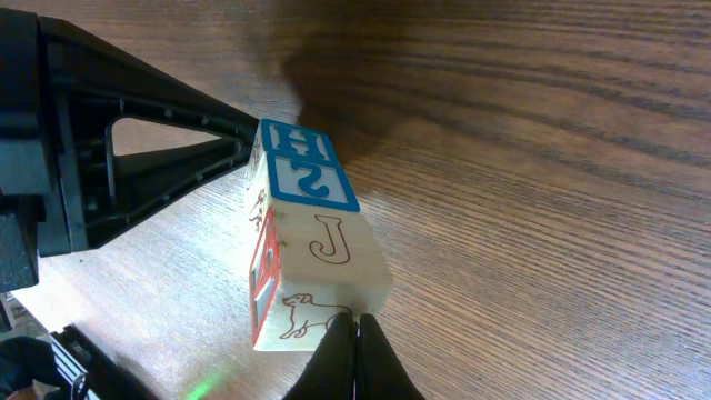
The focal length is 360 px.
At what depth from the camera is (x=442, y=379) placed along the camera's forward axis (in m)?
0.161

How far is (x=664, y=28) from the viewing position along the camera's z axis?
0.095 m

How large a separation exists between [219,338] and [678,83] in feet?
0.904

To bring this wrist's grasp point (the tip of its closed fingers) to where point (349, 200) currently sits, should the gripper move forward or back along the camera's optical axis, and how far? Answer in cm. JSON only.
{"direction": "forward", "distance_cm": 2.4}

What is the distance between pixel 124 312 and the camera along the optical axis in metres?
0.337

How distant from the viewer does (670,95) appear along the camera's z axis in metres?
0.097

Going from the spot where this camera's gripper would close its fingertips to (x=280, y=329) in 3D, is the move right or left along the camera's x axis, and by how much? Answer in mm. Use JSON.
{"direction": "left", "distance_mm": 18}

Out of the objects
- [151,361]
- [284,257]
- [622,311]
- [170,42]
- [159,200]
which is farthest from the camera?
[151,361]

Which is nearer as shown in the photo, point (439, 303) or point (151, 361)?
point (439, 303)

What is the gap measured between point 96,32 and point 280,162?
0.216 meters

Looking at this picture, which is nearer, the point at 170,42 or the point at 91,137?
the point at 91,137

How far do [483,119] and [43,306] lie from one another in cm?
60.9

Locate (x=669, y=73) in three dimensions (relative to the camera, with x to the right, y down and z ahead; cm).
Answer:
(8.5, -3.4, 9.6)

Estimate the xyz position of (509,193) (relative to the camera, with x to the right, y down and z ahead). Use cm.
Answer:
(5.5, -0.2, 12.6)

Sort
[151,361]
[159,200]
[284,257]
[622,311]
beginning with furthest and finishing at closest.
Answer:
[151,361], [159,200], [622,311], [284,257]

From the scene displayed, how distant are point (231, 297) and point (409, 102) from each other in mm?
172

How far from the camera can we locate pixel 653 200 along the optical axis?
10.5 centimetres

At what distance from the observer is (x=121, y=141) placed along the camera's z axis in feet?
0.855

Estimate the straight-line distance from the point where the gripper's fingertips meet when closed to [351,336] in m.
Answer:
0.015

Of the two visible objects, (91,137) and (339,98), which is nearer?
(91,137)

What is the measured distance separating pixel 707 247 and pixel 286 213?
0.391 feet

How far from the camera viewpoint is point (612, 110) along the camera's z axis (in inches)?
4.11

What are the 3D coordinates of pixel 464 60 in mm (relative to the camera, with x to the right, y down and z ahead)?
(39, -47, 123)

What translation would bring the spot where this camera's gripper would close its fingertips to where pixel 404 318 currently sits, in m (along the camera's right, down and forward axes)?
(0.024, 0.020, 0.069)

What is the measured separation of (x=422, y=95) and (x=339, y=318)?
8.7 cm

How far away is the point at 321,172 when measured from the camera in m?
0.128

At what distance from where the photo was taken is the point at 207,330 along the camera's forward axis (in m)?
0.263
